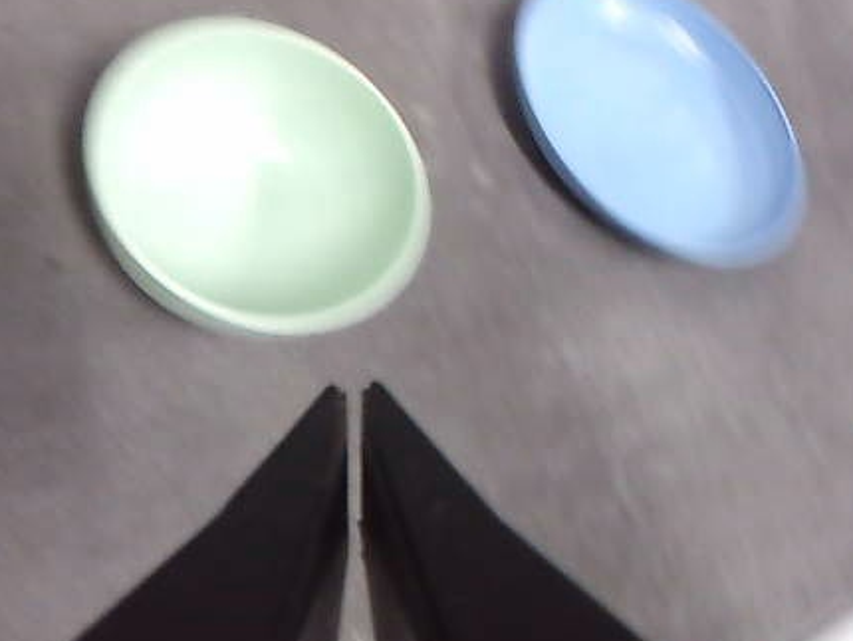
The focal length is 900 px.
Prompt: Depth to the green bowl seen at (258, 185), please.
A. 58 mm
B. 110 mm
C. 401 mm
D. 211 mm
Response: C

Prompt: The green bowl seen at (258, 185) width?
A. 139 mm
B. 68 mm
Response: A

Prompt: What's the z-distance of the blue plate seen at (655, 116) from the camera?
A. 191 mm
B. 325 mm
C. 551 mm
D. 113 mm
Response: C

